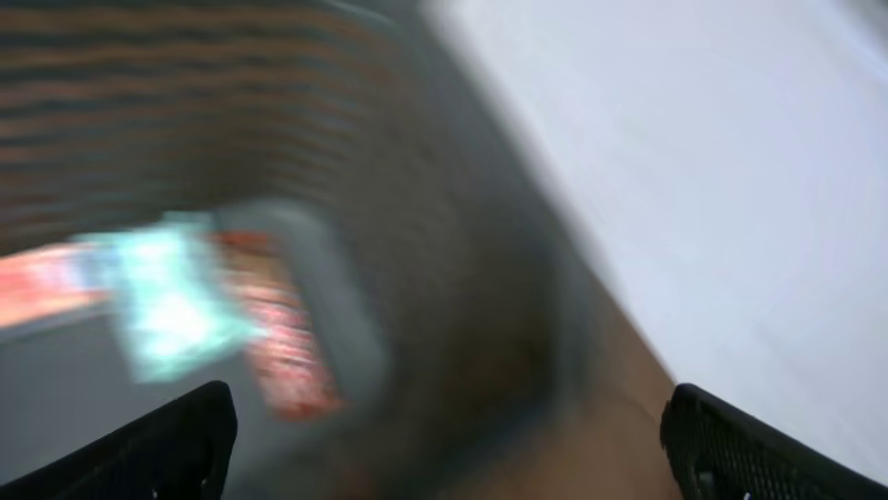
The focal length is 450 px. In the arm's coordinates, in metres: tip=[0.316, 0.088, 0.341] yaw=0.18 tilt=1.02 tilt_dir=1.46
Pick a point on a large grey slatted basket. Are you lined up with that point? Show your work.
Large grey slatted basket: at (186, 104)
Going straight down, the gripper lands at: (271, 471)
Offset right in the picture: about -0.113 m
Offset up in the picture: about 0.225 m
Picture right, in the arm's axes = (cos(yaw), sin(yaw)) = (cos(0.18), sin(0.18)) = (0.984, 0.179)
Picture up, in the arm's axes = (-sin(yaw), cos(yaw)) = (-0.179, 0.984)
Move = offset right * picture right + offset up * picture up = -0.113 * (0.984, 0.179) + 0.225 * (-0.179, 0.984) = (-0.151, 0.201) m
Goal = tip + move = (0.316, 0.088) + (-0.151, 0.201) = (0.165, 0.289) m
Distance to move = sqrt((-0.151)^2 + 0.201^2) = 0.251 m
Lined up (within 0.02 m)? 0.251 >= 0.02, so no
